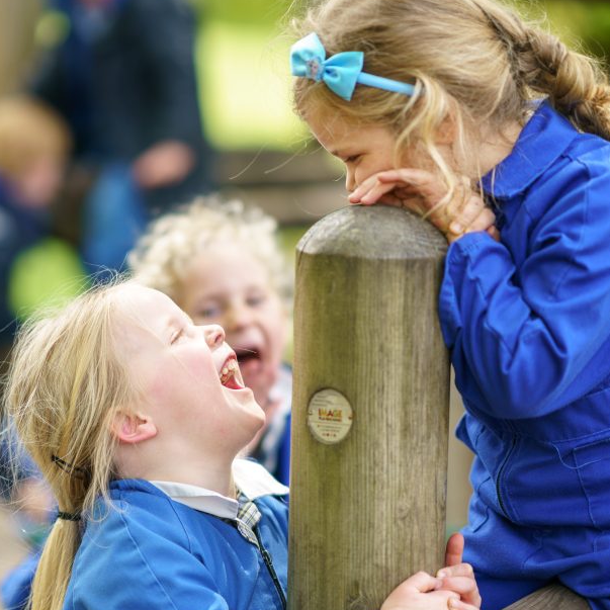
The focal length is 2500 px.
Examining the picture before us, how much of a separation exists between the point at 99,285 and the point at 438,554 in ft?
3.20

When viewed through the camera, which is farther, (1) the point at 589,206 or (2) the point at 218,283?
(2) the point at 218,283

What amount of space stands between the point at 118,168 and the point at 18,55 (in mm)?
1610

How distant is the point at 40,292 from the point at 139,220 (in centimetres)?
60

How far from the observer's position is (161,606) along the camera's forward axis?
3.30m

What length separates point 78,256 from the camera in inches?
503

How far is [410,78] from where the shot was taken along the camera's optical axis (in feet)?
11.4

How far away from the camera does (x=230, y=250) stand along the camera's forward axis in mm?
5894

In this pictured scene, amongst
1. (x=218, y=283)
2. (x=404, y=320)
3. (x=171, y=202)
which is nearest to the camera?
(x=404, y=320)

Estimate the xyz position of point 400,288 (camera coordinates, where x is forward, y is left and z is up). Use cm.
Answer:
(321, -12, 2)

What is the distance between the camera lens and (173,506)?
3.63 m

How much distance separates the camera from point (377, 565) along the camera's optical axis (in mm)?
3322

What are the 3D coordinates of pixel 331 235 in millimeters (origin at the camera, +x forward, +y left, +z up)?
(3294, -35, 92)

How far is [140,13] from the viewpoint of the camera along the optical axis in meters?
11.8

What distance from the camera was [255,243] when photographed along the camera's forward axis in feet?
19.9

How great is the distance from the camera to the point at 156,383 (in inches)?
148

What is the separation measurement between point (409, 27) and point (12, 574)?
6.94 feet

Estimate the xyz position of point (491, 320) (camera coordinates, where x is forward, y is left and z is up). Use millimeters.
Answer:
(3197, -238, -19)

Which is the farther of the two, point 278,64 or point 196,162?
point 196,162

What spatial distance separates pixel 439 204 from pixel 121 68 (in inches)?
348

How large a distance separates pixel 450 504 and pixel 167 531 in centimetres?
449

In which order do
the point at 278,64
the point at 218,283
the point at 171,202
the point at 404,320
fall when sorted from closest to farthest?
the point at 404,320, the point at 278,64, the point at 218,283, the point at 171,202
